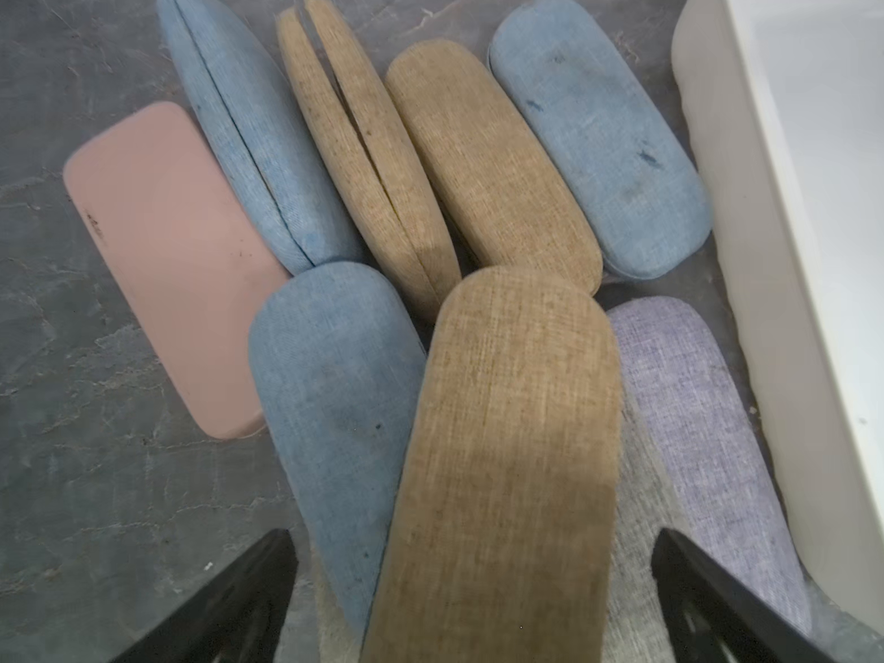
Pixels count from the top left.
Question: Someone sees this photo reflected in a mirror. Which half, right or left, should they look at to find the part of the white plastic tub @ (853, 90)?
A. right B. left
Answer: B

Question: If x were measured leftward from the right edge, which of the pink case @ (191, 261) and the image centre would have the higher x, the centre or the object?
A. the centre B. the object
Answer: B

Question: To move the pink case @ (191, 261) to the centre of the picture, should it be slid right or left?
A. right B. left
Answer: A

